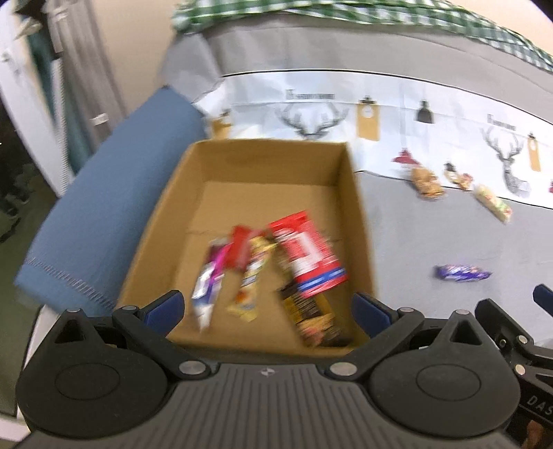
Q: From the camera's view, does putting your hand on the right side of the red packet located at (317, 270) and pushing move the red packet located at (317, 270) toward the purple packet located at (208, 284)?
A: yes
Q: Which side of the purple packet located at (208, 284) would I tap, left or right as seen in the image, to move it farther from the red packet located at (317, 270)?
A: right
